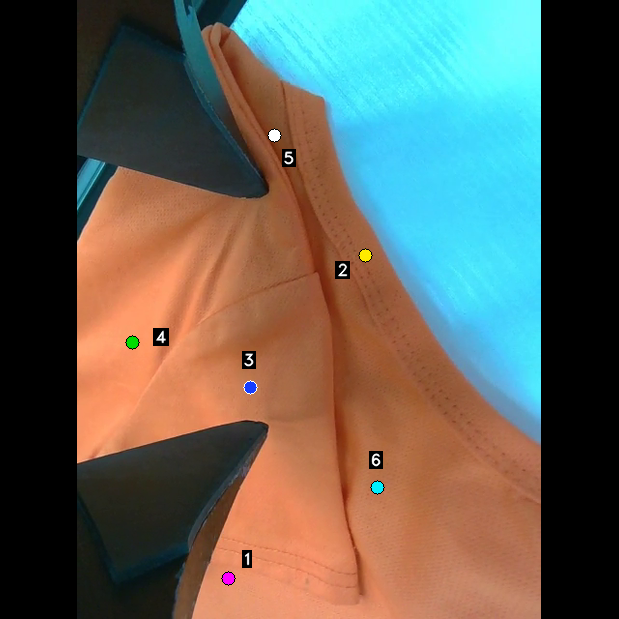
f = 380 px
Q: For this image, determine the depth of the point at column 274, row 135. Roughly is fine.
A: About 6 inches.
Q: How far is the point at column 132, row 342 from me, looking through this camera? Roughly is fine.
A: About 7 inches.
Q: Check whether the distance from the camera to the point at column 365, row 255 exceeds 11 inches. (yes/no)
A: No.
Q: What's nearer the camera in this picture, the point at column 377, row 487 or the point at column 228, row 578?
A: The point at column 377, row 487.
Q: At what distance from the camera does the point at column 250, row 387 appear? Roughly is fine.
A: About 6 inches.
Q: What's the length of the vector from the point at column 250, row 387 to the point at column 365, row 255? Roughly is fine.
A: About 3 inches.
